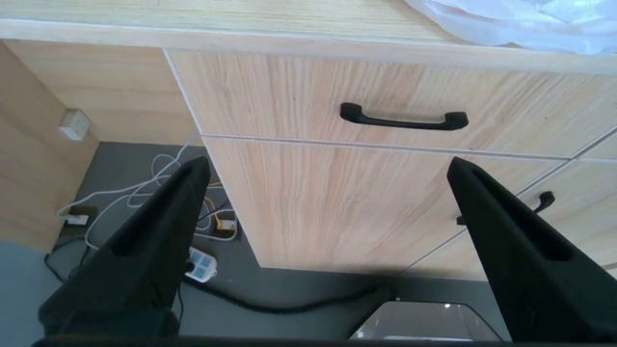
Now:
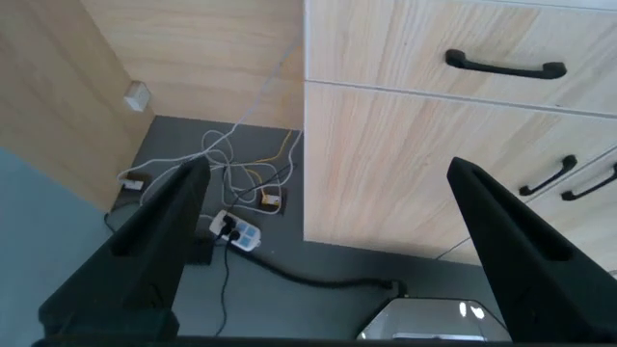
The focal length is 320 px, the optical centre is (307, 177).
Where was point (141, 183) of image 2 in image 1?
[86, 217]
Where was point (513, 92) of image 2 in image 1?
[423, 138]
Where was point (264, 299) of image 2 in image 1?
[221, 332]
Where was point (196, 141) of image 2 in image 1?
[144, 167]
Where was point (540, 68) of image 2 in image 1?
[442, 119]
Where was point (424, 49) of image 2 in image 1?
[316, 104]
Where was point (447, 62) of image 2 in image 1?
[341, 116]
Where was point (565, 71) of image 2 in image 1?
[467, 122]
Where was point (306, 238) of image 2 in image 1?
[262, 265]
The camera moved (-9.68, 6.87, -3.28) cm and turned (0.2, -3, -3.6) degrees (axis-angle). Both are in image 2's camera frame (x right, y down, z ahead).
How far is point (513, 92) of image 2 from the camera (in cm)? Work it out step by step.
Match in image 1: (423, 138)
Lens distortion: small
Corrected for the turn = (423, 138) rotated by (-0.2, 3, 3.6) degrees = (445, 146)
Parallax in x = 445 - 513 = -68 px
Pixels from centre = 445 - 307 = 138 px
Depth = (focal length × move right - pixels from centre × move ahead) / parallax = (320 × (-9.68) - 138 × (-3.28)) / (-68) = (-3097.6 - (-452.64)) / (-68) = -2644.96 / (-68) = 38.9 cm
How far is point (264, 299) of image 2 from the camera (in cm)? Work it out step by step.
Match in image 1: (221, 332)
Lens distortion: small
Corrected for the turn = (221, 332) rotated by (-0.2, 3, 3.6) degrees = (229, 326)
Parallax in x = 229 - 264 = -35 px
Pixels from centre = 229 - 307 = -78 px
Depth = (focal length × move right - pixels from centre × move ahead) / parallax = (320 × (-9.68) - (-78) × (-3.28)) / (-35) = (-3097.6 - 255.84) / (-35) = -3353.44 / (-35) = 95.8 cm
